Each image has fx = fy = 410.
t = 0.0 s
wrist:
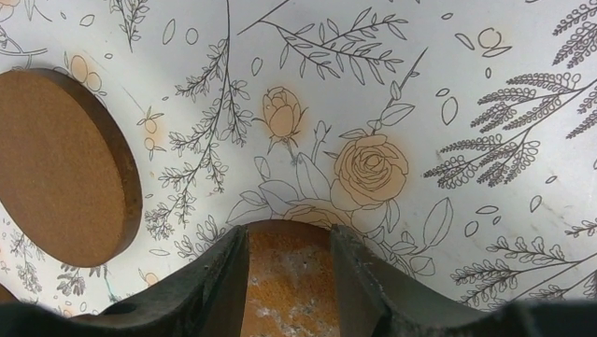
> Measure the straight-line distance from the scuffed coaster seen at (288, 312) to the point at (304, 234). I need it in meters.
0.038 metres
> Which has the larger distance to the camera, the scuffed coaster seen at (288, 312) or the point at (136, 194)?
The point at (136, 194)
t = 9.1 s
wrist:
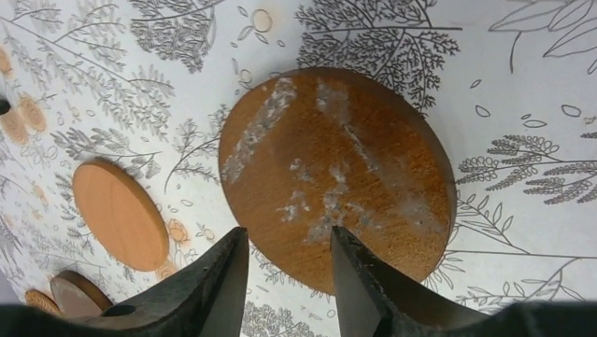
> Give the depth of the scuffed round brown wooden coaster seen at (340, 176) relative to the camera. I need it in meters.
0.164 metres
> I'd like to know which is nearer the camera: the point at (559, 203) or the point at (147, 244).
The point at (559, 203)
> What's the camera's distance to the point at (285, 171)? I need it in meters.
0.177 metres
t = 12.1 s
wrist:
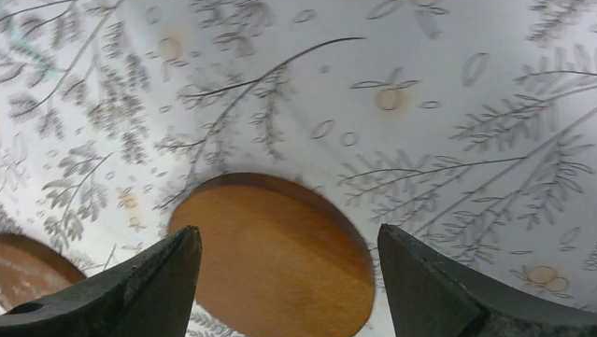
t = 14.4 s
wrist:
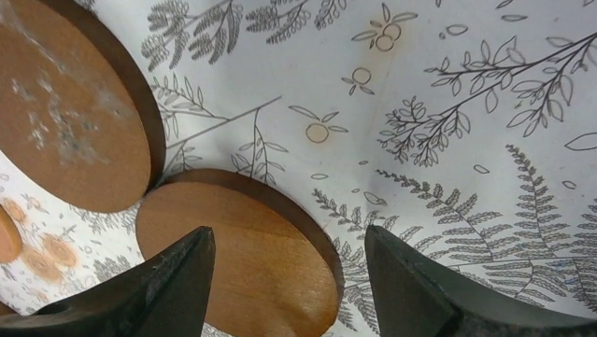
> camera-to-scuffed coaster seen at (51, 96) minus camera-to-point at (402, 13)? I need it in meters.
0.055 metres
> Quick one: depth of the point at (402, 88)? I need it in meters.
0.129 metres
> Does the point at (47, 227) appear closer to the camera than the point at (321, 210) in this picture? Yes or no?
No
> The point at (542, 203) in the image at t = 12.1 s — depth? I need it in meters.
0.149 metres
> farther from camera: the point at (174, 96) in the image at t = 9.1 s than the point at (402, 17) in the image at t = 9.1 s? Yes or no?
Yes
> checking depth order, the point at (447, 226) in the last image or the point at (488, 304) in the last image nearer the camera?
The point at (488, 304) in the last image
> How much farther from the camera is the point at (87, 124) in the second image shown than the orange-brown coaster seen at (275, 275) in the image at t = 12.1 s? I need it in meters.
0.063 metres
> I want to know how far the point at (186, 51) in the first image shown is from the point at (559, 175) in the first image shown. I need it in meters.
0.140 metres
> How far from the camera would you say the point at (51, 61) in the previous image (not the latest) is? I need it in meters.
0.186 metres
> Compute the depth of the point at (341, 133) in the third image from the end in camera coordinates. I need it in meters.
0.155 metres
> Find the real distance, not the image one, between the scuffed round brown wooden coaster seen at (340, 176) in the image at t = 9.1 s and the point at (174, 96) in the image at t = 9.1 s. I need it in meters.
0.101 metres
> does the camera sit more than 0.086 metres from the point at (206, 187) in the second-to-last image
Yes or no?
Yes
